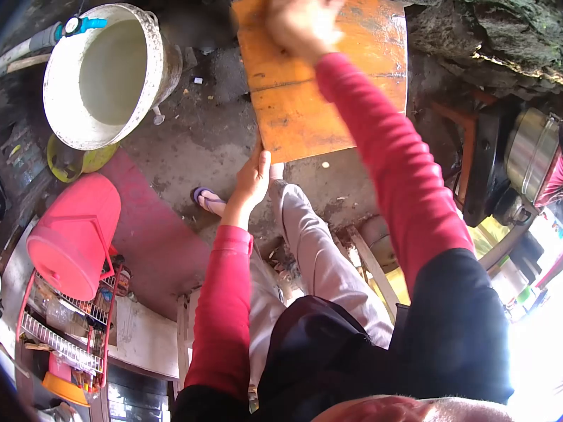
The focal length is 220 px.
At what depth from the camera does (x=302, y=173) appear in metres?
0.97

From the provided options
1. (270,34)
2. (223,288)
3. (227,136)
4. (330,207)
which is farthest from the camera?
(330,207)

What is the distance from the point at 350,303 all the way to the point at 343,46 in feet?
1.68

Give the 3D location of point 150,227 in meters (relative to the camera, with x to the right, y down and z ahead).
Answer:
(-0.644, 0.086, 0.926)

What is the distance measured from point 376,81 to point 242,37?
25.1 centimetres

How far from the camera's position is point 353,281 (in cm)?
48.5

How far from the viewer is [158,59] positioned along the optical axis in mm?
266

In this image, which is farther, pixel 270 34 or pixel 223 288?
pixel 223 288

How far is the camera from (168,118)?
26.29 inches

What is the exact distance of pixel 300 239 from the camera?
611 mm

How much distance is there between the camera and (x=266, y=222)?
110.3cm

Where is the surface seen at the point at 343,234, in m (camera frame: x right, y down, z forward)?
(0.366, 0.142, 1.253)

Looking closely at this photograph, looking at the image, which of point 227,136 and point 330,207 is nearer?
point 227,136

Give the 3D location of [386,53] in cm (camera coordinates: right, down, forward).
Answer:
(18.9, -29.0, 28.6)

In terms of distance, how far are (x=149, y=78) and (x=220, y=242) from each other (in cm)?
31.8

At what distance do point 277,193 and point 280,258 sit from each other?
0.49 m

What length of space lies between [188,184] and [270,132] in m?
0.62

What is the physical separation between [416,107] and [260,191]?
3.031ft

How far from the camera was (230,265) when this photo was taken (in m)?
0.33

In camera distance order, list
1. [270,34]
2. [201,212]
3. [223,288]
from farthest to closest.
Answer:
[201,212] > [223,288] > [270,34]

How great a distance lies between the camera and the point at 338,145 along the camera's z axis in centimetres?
39.9

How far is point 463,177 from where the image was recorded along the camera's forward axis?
0.76 m

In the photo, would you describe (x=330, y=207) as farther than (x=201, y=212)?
Yes
